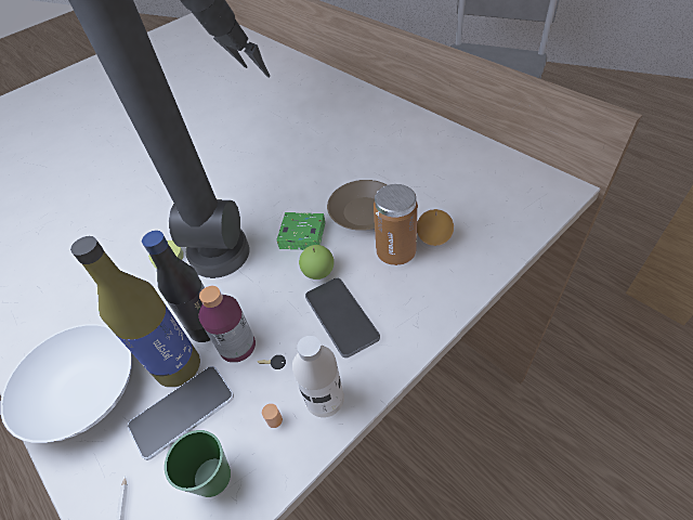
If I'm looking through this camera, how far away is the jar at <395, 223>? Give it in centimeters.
78.4cm
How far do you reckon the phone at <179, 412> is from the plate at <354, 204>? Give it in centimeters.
51.4cm
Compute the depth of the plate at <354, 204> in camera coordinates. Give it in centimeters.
98.4cm
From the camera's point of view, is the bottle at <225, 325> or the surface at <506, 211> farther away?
the surface at <506, 211>
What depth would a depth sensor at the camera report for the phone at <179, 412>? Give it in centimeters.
72.1cm
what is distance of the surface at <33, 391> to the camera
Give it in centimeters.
75.1cm
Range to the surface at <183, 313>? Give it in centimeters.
73.7cm
